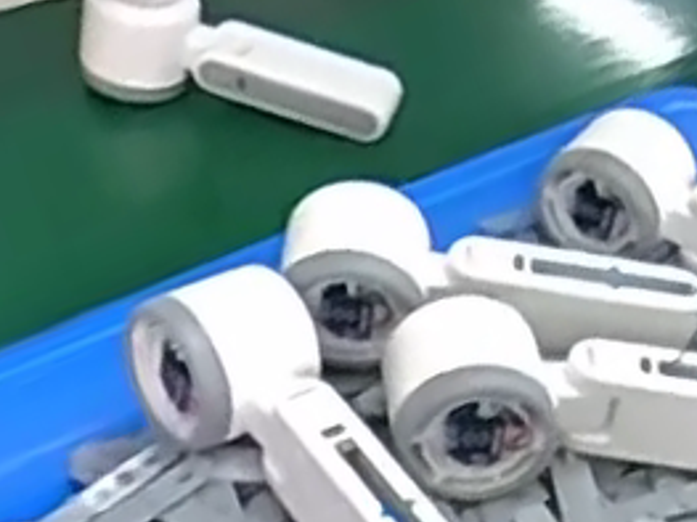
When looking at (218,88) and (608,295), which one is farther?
(218,88)

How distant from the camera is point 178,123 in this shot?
2.792ft

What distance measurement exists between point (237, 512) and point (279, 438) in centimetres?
3.3

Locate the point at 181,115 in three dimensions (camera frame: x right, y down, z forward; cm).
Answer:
(-9.1, -8.0, 84.7)

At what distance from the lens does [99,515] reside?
54.7 centimetres

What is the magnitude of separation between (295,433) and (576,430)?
0.360 feet

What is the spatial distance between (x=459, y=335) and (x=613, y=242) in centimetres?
14.6

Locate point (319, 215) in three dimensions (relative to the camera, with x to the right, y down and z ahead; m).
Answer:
(-0.012, -0.018, 0.611)

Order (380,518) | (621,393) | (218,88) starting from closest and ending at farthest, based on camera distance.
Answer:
(380,518) → (621,393) → (218,88)

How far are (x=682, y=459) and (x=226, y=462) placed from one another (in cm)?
17.1

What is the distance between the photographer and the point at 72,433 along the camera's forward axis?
0.596m

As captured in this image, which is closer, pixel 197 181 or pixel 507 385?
pixel 507 385

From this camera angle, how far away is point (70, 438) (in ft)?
1.956

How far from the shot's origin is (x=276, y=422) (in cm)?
54.0

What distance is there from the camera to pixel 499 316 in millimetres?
567

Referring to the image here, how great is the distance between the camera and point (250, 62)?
81.3cm

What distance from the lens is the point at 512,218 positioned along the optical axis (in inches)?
27.46

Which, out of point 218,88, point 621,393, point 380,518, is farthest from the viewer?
point 218,88

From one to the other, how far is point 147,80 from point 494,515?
365mm

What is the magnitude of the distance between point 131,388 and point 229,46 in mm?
273

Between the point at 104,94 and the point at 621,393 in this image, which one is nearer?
the point at 621,393

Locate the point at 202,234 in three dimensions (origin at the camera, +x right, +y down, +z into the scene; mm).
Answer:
(-82, -15, 871)

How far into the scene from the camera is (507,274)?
1.989 feet
